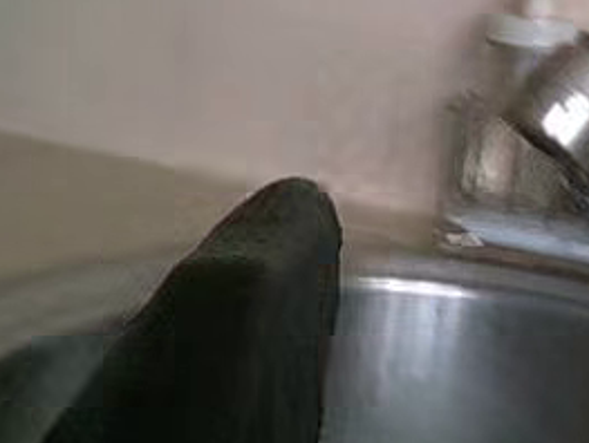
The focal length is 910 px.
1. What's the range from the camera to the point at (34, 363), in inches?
15.1 in
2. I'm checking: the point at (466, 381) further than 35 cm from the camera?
yes
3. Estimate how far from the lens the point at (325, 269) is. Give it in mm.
96 mm
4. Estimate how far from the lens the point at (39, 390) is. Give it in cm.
38.5 cm
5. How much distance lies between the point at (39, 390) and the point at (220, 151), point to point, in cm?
28.1 cm
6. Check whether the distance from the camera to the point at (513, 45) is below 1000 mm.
yes
